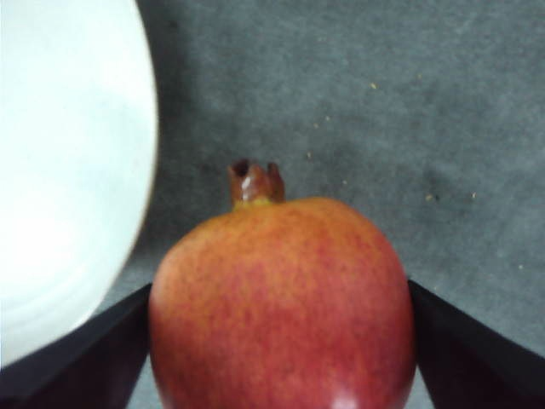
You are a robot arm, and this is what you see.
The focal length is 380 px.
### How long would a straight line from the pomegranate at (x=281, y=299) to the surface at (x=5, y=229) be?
12.7 centimetres

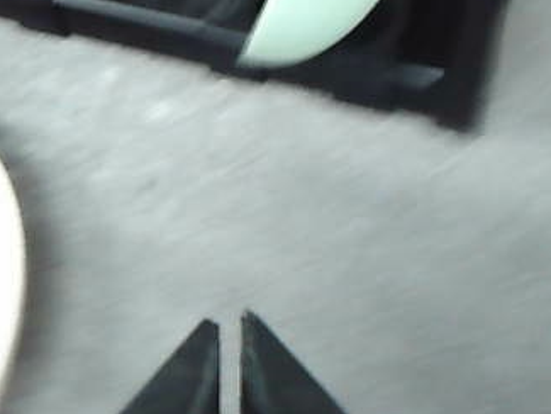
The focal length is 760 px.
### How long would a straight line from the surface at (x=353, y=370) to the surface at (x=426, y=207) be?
6.1 centimetres

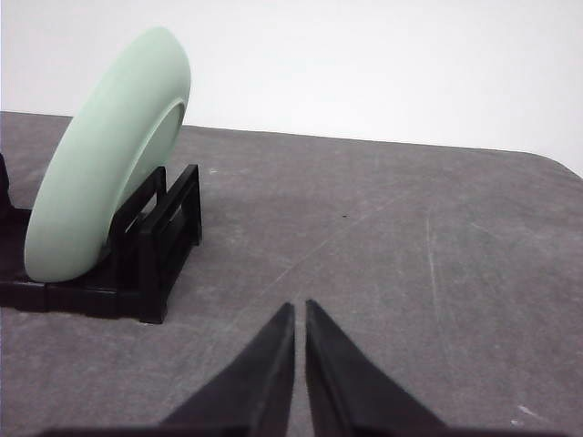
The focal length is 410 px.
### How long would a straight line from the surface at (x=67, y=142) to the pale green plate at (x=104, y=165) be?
2.1 centimetres

